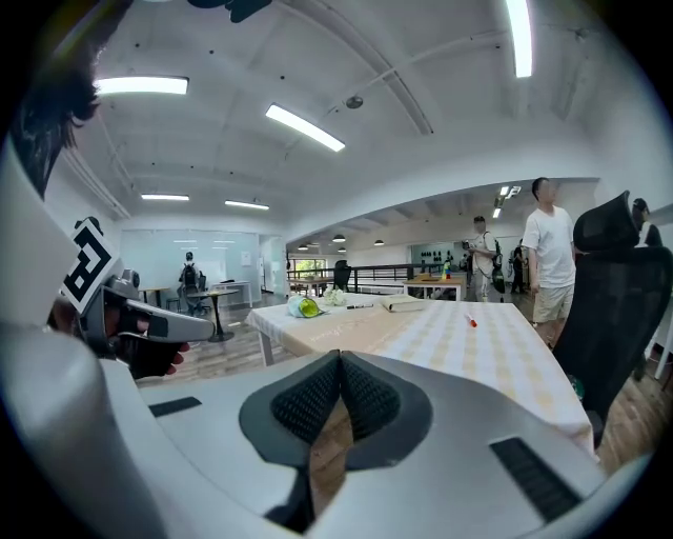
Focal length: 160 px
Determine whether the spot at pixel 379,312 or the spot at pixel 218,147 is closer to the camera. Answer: The spot at pixel 379,312
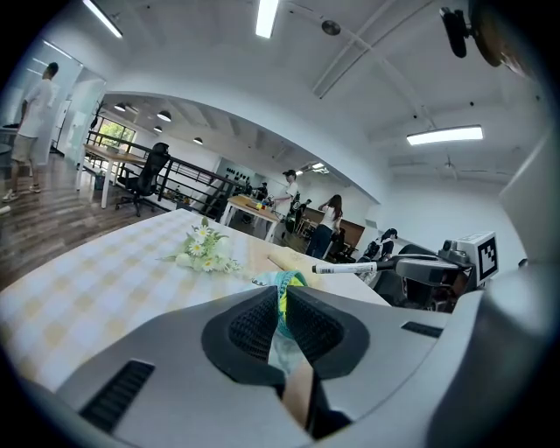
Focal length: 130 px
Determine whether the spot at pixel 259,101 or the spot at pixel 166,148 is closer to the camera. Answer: The spot at pixel 166,148
